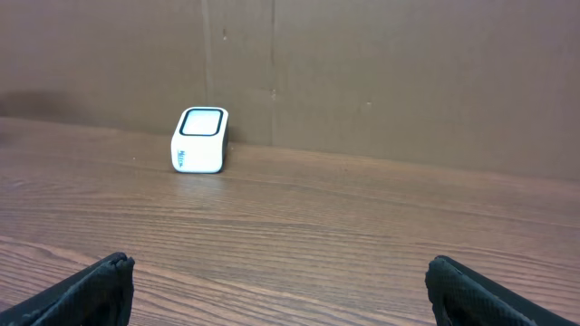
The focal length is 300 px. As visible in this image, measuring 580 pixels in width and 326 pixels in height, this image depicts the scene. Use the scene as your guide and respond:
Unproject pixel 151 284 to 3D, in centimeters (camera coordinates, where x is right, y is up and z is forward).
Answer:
(-14.4, -13.0, 30.9)

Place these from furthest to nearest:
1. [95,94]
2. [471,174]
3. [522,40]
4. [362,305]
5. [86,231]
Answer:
[95,94] → [471,174] → [522,40] → [86,231] → [362,305]

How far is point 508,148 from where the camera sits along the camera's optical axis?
21.98 inches

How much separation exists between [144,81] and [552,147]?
2.751ft

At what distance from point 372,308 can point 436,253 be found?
0.427ft

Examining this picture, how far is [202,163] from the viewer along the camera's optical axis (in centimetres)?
52.0

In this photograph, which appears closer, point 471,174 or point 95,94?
point 471,174

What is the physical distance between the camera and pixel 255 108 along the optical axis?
0.631 meters

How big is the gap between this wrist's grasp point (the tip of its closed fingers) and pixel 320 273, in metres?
0.256

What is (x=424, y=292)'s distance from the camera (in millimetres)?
313

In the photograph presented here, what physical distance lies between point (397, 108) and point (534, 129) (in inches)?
9.71

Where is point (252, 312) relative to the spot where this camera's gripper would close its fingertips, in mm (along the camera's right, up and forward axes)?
(-34, -112, 189)

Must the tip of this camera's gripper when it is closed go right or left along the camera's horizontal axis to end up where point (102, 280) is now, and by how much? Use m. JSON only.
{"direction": "left", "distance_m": 0.050}

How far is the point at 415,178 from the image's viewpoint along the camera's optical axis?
0.540 m

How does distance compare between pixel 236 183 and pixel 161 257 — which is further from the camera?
pixel 236 183

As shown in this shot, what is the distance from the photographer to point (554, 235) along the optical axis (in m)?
0.404

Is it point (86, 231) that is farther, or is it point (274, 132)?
point (274, 132)

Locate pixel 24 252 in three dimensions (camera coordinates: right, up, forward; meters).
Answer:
(-0.310, -0.107, 0.344)

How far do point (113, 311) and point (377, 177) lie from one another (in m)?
0.502

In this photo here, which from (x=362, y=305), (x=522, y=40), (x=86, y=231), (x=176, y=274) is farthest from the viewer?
(x=522, y=40)

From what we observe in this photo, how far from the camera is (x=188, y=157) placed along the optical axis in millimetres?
515

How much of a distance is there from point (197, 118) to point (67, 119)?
0.446 metres

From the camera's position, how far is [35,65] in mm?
708

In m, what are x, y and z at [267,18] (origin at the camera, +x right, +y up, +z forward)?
(-0.037, 0.270, 0.551)

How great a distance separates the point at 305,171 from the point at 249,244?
0.711ft

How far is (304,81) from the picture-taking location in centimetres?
58.6

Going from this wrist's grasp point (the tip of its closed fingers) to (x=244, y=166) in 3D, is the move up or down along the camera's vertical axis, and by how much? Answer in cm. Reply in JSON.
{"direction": "up", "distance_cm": 2.6}
